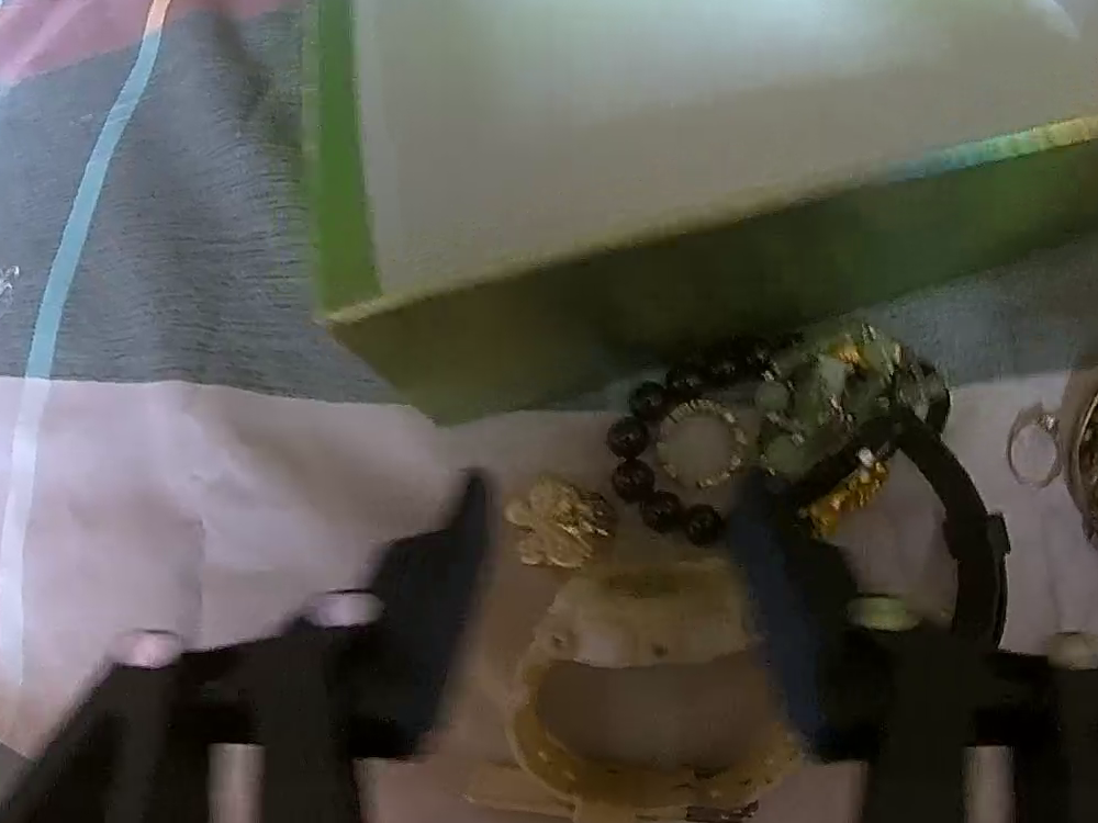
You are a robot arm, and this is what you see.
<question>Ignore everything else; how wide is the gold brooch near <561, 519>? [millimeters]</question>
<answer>Around 23mm, I'd say.</answer>
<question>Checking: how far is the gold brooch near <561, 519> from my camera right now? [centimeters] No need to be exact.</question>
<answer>Roughly 15cm from the viewpoint.</answer>
